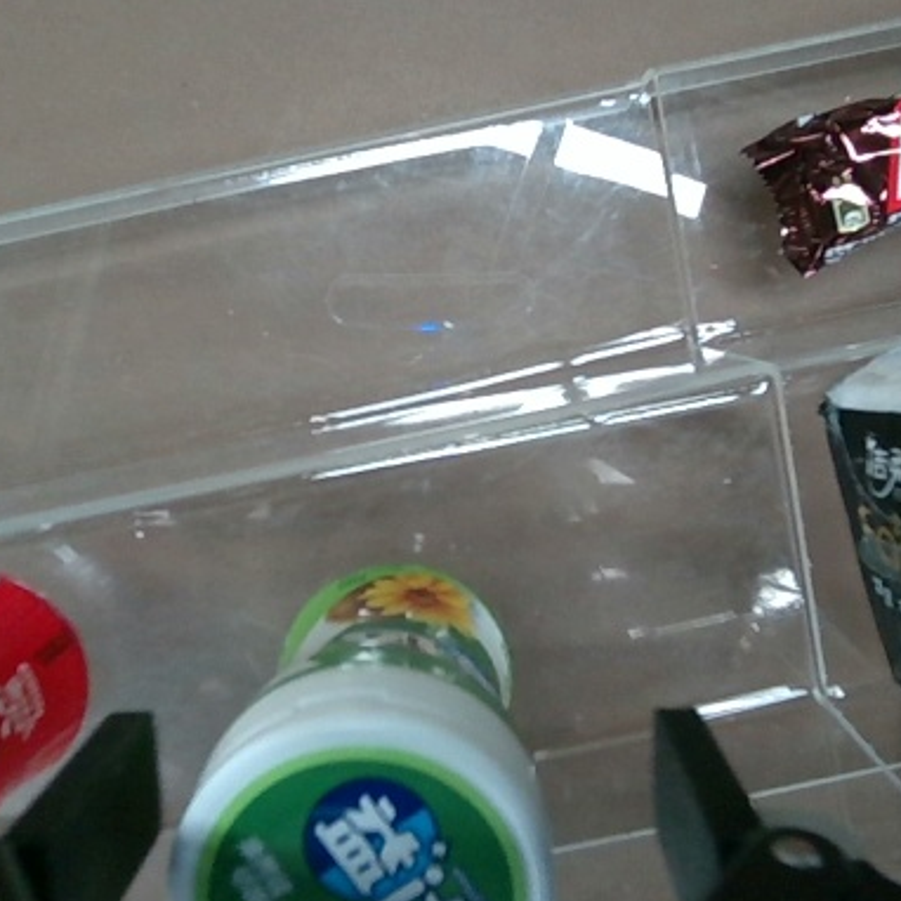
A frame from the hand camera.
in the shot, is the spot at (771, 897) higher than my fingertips no
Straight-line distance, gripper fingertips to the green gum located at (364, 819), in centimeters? 3.3 centimeters
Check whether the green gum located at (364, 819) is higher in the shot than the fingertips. no
